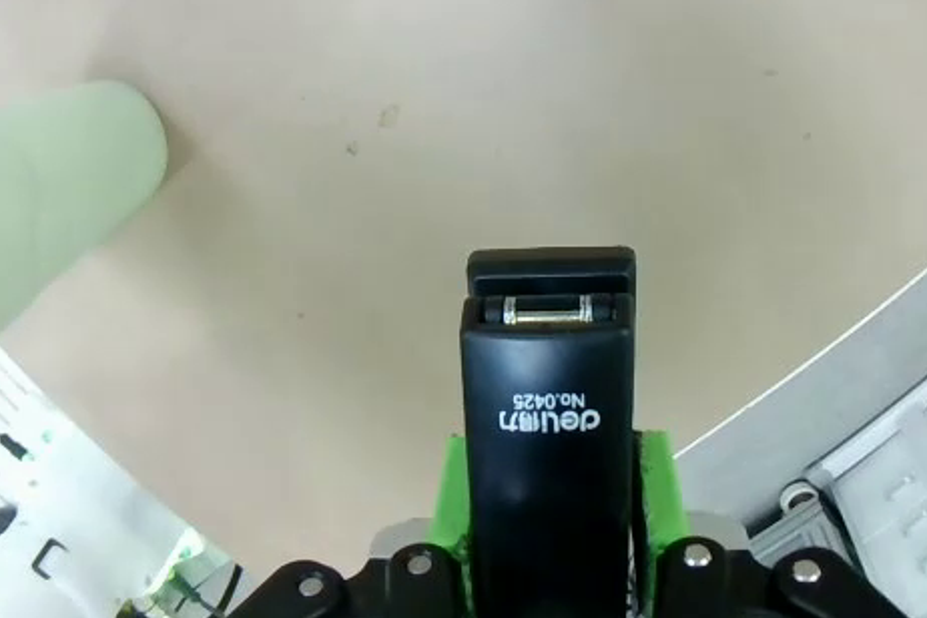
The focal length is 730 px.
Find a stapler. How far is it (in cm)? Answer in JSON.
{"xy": [546, 428], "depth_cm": 12.0}
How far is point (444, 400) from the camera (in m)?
0.36
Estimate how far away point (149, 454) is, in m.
0.39
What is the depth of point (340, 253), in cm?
33.2
